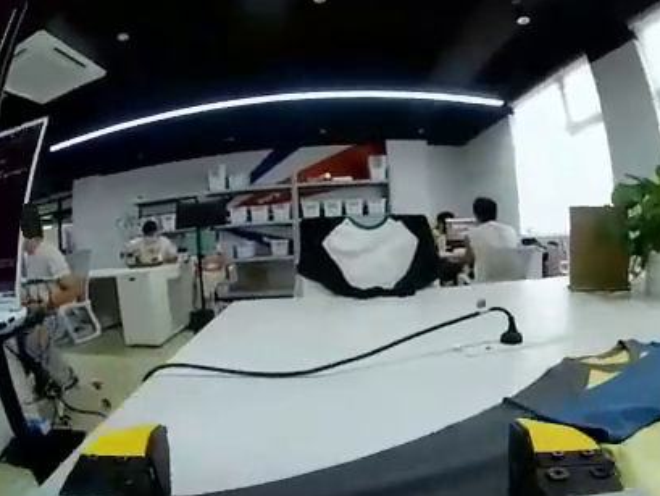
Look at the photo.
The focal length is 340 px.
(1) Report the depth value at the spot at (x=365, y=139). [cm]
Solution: 527.4 centimeters
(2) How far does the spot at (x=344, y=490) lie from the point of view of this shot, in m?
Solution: 0.187 meters
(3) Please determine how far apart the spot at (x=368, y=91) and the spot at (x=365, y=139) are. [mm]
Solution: 1690 millimeters
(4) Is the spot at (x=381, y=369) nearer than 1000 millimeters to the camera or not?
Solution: Yes
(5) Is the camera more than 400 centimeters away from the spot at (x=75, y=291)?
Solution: No
